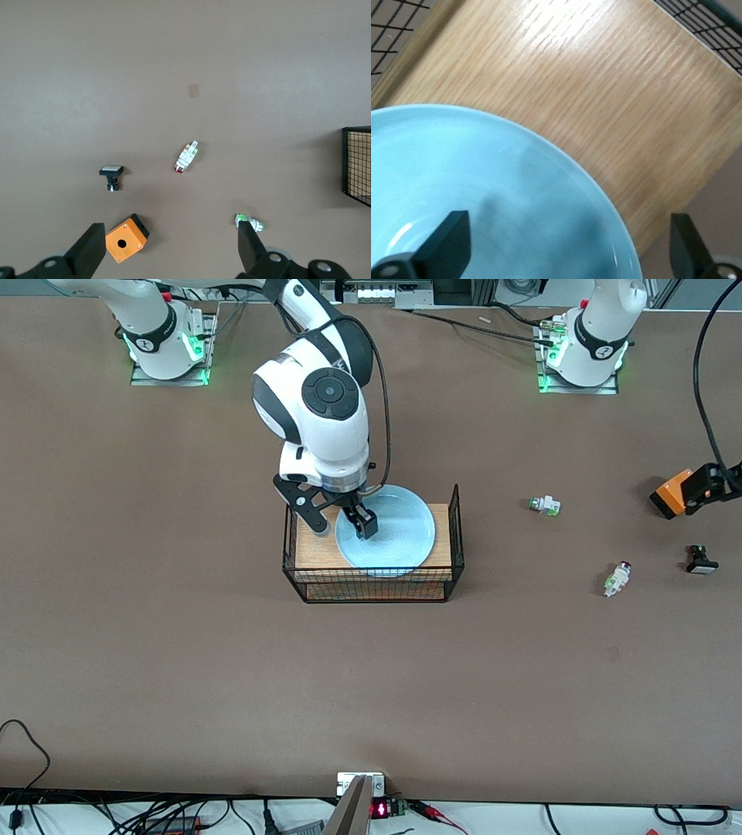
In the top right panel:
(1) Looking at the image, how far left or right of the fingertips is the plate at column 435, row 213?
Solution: Approximately 6.5 centimeters left.
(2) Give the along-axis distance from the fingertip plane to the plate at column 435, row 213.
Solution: Roughly 0.6 centimeters.
